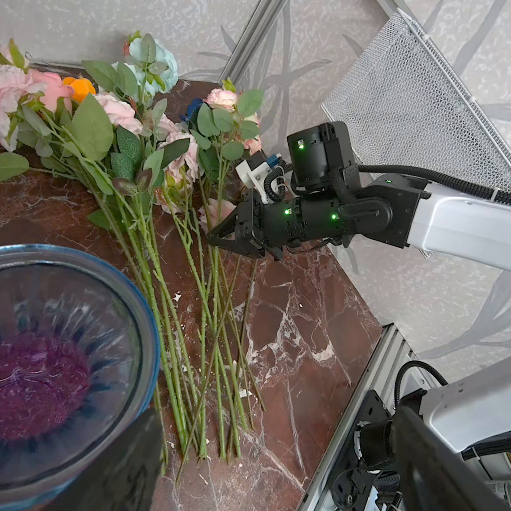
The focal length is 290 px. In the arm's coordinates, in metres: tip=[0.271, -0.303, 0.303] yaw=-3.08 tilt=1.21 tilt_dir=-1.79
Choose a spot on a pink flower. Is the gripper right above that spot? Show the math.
Pink flower: at (118, 109)
Where the gripper would land: (92, 476)
Offset right in the image ≈ -0.110 m, ignoring height (the point only appears right of the landing spot because of the viewpoint)
Offset up in the image ≈ 0.349 m
Image right, in the arm's axes = (cos(yaw), sin(yaw)) = (cos(-3.08), sin(-3.08)) = (-0.998, -0.062)
Image up, in the arm's axes = (-sin(yaw), cos(yaw)) = (0.062, -0.998)
Move = offset right × image right + offset up × image up = -0.110 × (-0.998, -0.062) + 0.349 × (0.062, -0.998) = (0.131, -0.341) m
Goal = tip + move = (0.271, -0.303) + (0.131, -0.341) = (0.402, -0.644) m
Length of the move = √(0.131² + (-0.341)²) = 0.365 m
Lined up (within 0.02 m)? 0.365 ≥ 0.02, so no
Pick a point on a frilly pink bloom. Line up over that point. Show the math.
Frilly pink bloom: at (213, 208)
Where the gripper would land: (92, 476)
Offset right in the image ≈ 0.056 m
Offset up in the image ≈ 0.336 m
Image right, in the arm's axes = (cos(yaw), sin(yaw)) = (cos(-3.08), sin(-3.08)) = (-0.998, -0.062)
Image up, in the arm's axes = (-sin(yaw), cos(yaw)) = (0.062, -0.998)
Move = offset right × image right + offset up × image up = 0.056 × (-0.998, -0.062) + 0.336 × (0.062, -0.998) = (-0.035, -0.339) m
Goal = tip + move = (0.271, -0.303) + (-0.035, -0.339) = (0.236, -0.642) m
Length of the move = √((-0.035)² + (-0.339)²) = 0.341 m
Lined up before moving (within 0.02 m)? 0.341 ≥ 0.02, so no
